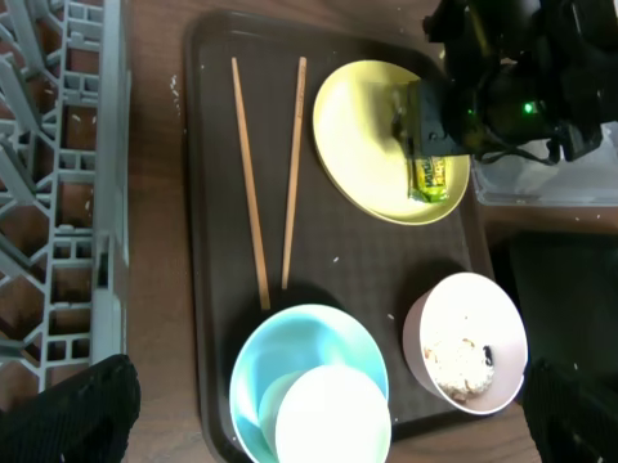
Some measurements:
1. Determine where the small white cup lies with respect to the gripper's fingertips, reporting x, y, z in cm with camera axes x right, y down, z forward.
[0.3, 7.9, 15.7]
